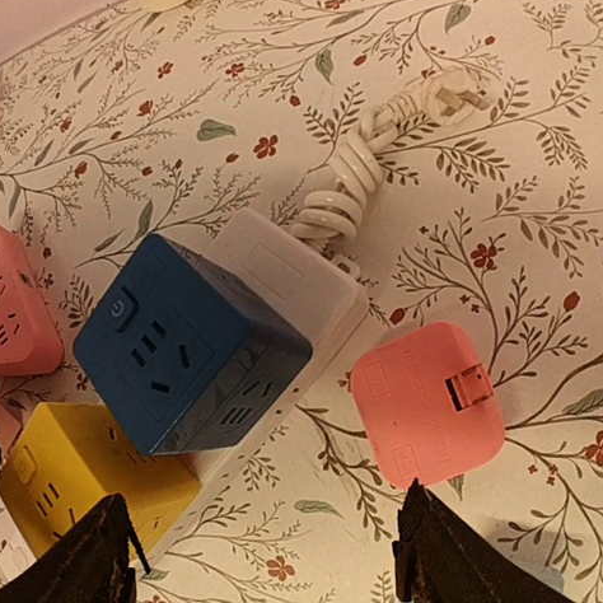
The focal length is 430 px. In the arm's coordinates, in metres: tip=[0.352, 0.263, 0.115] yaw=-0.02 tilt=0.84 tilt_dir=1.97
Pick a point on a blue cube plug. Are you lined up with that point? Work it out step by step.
Blue cube plug: pixel (183, 351)
Going straight down, the gripper lands at: (360, 469)
Gap right in the picture ≈ -0.035 m
Gap up in the picture ≈ 0.045 m
Picture right, in the arm's axes = (cos(yaw), sin(yaw)) = (cos(-0.02), sin(-0.02)) = (1.000, -0.020)
Picture up, in the arm's axes = (-sin(yaw), cos(yaw)) = (0.020, 1.000)
Move = gap right * picture right + gap up * picture up = -0.035 * (1.000, -0.020) + 0.045 * (0.020, 1.000) = (-0.034, 0.046) m
New position = tip + move = (0.352, 0.263) + (-0.034, 0.046) = (0.318, 0.309) m
Distance to move = sqrt((-0.034)^2 + 0.046^2) = 0.057 m
Lined up (within 0.02 m)? 0.057 >= 0.02, so no
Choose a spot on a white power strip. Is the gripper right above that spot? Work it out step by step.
White power strip: pixel (307, 290)
Going straight down, the gripper lands at: (360, 469)
Gap right in the picture ≈ -0.013 m
Gap up in the picture ≈ 0.079 m
Picture right, in the arm's axes = (cos(yaw), sin(yaw)) = (cos(-0.02), sin(-0.02)) = (1.000, -0.020)
Picture up, in the arm's axes = (-sin(yaw), cos(yaw)) = (0.020, 1.000)
Move = gap right * picture right + gap up * picture up = -0.013 * (1.000, -0.020) + 0.079 * (0.020, 1.000) = (-0.011, 0.079) m
New position = tip + move = (0.352, 0.263) + (-0.011, 0.079) = (0.341, 0.342) m
Distance to move = sqrt((-0.011)^2 + 0.079^2) = 0.080 m
Lined up (within 0.02 m)? 0.080 >= 0.02, so no
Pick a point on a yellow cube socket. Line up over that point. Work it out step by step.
Yellow cube socket: pixel (73, 457)
Going straight down, the gripper lands at: (360, 469)
Gap right in the picture ≈ -0.087 m
Gap up in the picture ≈ 0.009 m
Picture right, in the arm's axes = (cos(yaw), sin(yaw)) = (cos(-0.02), sin(-0.02)) = (1.000, -0.020)
Picture up, in the arm's axes = (-sin(yaw), cos(yaw)) = (0.020, 1.000)
Move = gap right * picture right + gap up * picture up = -0.087 * (1.000, -0.020) + 0.009 * (0.020, 1.000) = (-0.087, 0.011) m
New position = tip + move = (0.352, 0.263) + (-0.087, 0.011) = (0.265, 0.274) m
Distance to move = sqrt((-0.087)^2 + 0.011^2) = 0.088 m
Lined up before moving (within 0.02 m)? 0.088 >= 0.02, so no
